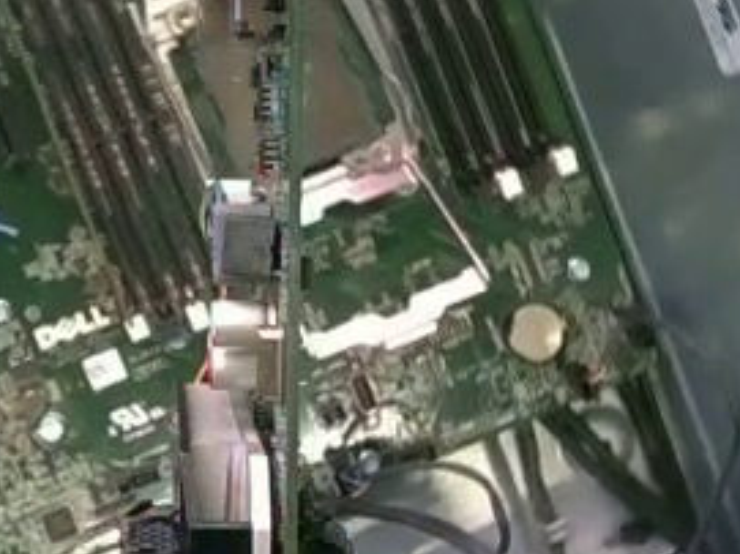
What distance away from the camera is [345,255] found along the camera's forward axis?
0.382 m

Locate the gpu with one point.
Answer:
(271, 377)

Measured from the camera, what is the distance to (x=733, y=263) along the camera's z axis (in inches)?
12.97

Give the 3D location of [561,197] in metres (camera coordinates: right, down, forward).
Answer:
(0.066, -0.028, 0.397)

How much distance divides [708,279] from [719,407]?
0.184ft

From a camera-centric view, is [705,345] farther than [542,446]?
No

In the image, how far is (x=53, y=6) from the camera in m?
0.353

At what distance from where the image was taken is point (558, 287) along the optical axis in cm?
39.9

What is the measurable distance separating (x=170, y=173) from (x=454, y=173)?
99 mm

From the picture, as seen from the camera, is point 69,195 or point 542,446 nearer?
point 69,195

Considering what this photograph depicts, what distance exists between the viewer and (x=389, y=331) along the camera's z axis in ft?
1.091

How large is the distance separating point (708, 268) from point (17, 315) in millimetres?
223

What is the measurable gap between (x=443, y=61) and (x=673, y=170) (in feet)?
0.285

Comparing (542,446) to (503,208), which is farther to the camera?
(542,446)

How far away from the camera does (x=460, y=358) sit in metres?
0.394

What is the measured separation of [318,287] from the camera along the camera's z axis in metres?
0.381

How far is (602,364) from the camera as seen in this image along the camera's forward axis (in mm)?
397

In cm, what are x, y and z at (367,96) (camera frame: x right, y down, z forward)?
(-0.2, -6.3, 37.8)
